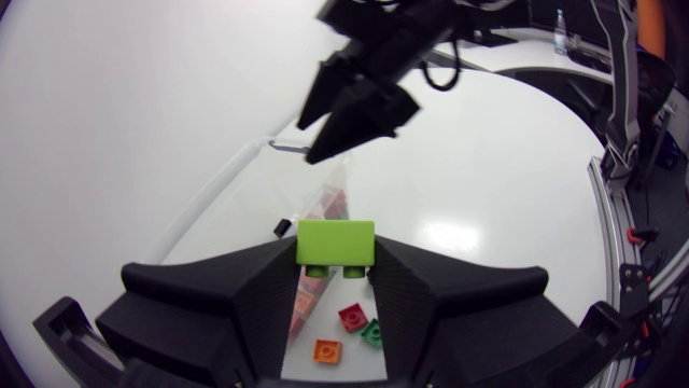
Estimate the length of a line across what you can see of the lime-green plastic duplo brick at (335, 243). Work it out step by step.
Real size ≈ 1.8 cm
Endpoints: (335, 220), (335, 265)
Apparent size = 265 − 220 = 45 px
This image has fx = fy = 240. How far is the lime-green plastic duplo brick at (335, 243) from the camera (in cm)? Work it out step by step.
Distance from the camera = focal length × real size / apparent size = 240 × 1.8 / 45 = 9.6 cm
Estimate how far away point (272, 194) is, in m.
0.426
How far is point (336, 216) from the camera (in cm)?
32.1
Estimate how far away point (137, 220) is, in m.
0.419
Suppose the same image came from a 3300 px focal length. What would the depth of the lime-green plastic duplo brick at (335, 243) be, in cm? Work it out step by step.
Distance from the camera = focal length × real size / apparent size = 3300 × 1.8 / 45 = 132.0 cm
